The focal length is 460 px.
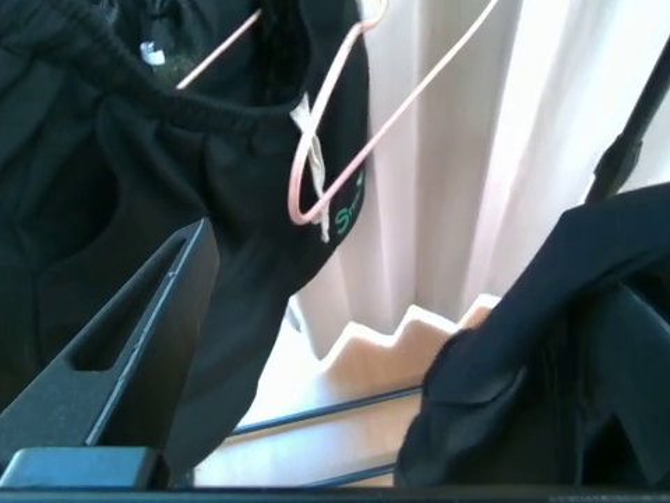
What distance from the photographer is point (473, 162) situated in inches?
30.49

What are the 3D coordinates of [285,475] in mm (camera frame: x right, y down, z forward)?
(-115, 523, 1061)

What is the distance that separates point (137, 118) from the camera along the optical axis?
251 mm

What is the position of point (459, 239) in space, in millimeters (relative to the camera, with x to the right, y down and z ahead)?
(262, -25, 949)

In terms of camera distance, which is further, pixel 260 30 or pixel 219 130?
pixel 260 30

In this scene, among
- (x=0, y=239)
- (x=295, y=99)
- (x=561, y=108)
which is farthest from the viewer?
(x=561, y=108)

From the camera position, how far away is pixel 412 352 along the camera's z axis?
1.216 m

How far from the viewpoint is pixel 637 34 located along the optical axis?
60.5 cm

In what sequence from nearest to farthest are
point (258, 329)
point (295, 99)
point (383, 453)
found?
point (295, 99)
point (258, 329)
point (383, 453)

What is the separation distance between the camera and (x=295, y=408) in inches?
45.69

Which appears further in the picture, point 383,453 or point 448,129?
point 383,453

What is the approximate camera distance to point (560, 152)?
802 millimetres

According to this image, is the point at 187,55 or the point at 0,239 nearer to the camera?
the point at 0,239

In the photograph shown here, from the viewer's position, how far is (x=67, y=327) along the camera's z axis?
10.48 inches

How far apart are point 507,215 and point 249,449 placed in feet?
2.680

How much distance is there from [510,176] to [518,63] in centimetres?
27.1

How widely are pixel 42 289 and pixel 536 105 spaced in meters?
0.731

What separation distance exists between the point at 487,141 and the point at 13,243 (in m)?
0.665

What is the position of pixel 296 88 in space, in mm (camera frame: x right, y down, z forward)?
(-25, -108, 305)

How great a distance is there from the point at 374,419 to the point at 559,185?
688 millimetres

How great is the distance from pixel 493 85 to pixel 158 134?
1.780ft

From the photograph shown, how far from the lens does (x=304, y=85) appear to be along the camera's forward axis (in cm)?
30.4

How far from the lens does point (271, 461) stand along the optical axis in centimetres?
108.6
